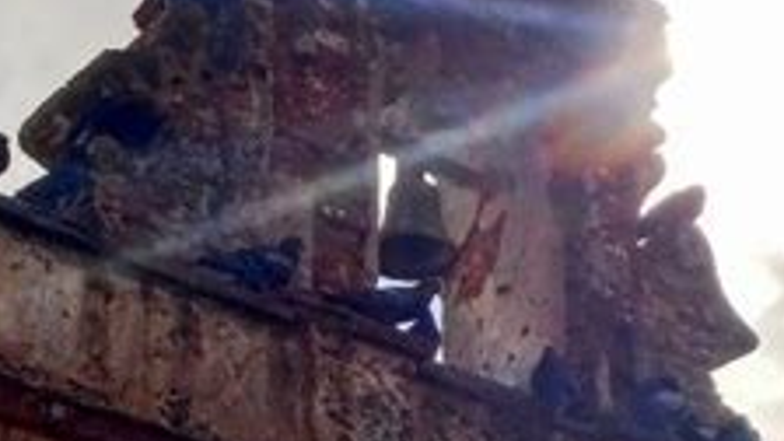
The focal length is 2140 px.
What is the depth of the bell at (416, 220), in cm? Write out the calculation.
Edge pixels: (424, 169), (412, 285)
Actual size ~ 36.1 cm
Size in pixels = sqrt((424 - 412)**2 + (285 - 169)**2) = 117 px
Depth = focal length * actual size / size in pixels = 2140 * 36.1 / 117 = 660.3 cm
